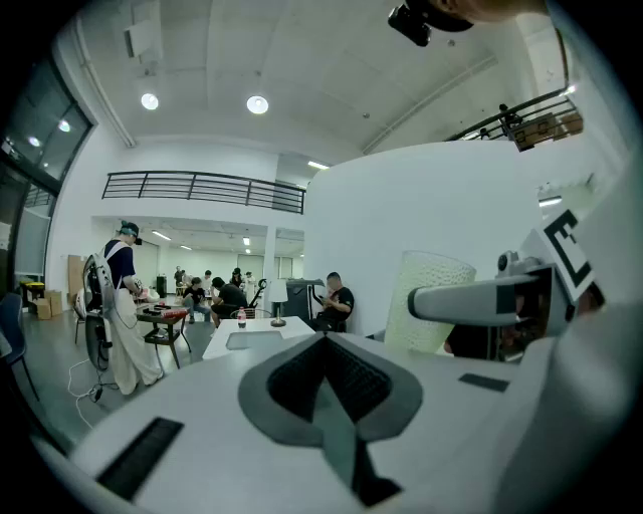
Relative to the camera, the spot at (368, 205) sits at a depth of 1.90 metres.
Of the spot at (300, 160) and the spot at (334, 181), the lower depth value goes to the spot at (334, 181).
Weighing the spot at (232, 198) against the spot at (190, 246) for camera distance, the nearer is the spot at (232, 198).
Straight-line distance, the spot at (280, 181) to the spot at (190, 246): 4.95 metres.
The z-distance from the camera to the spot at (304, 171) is 5.58 metres.
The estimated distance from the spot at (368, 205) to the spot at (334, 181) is 1.23 metres.
